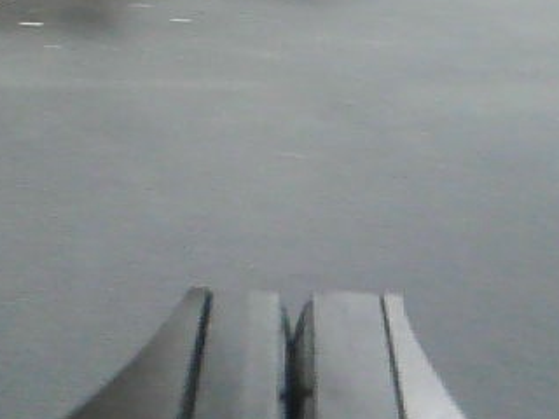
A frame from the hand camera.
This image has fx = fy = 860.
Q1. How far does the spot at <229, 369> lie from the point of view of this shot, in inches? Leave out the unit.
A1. 3.7

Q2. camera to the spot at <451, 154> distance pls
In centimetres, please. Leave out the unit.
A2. 57.8

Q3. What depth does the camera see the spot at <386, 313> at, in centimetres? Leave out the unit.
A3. 10.8

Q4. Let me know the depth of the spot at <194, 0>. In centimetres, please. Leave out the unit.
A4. 92.6

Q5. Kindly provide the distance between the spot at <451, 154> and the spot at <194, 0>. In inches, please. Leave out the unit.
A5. 17.6

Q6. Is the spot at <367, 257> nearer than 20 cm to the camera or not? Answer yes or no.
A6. No.

